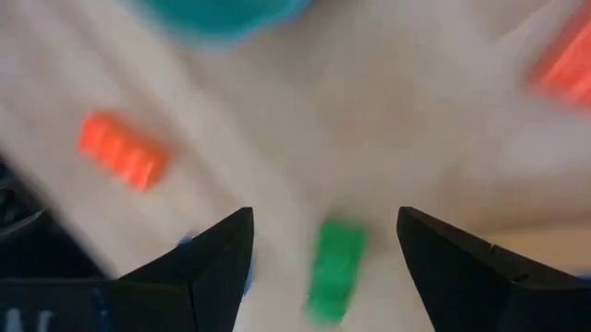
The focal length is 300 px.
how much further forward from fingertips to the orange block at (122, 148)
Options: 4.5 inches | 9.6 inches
4.5 inches
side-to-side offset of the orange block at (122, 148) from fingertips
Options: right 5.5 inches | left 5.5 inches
left 5.5 inches
